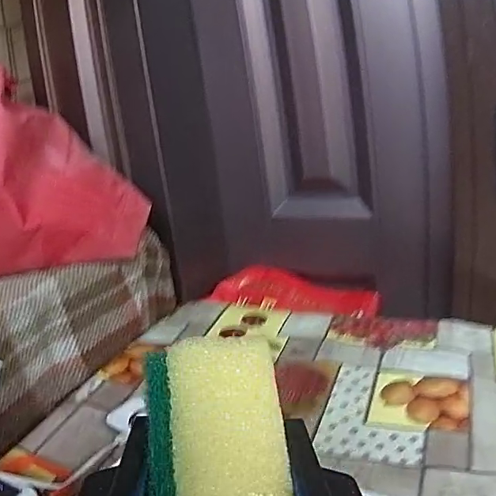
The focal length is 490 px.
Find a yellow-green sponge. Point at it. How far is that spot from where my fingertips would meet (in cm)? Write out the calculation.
Where the fingertips would meet: at (221, 439), depth: about 12.9 cm
Yellow-green sponge: at (220, 482), depth: about 8.2 cm
Forward = object depth - fingertip depth = 8.2 - 12.9 = -4.7 cm
Right of the fingertips: about -0.1 cm
Down from the fingertips: about -0.5 cm
Straight-line distance = sqrt(forward^2 + right^2 + down^2) = sqrt((-4.7)^2 + (-0.1)^2 + (-0.5)^2) = 4.7 cm
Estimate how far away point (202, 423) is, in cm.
8.8
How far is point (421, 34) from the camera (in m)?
0.67
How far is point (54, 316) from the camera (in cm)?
69.0
